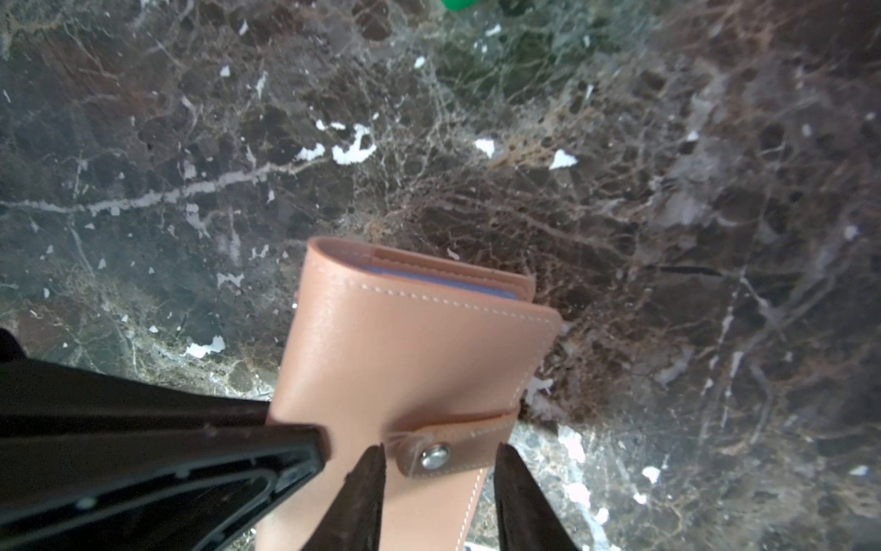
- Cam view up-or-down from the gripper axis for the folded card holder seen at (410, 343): up
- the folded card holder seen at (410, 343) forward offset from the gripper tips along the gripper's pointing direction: 6 millimetres
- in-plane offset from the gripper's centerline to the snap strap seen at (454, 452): 5 millimetres to the right, 4 millimetres up
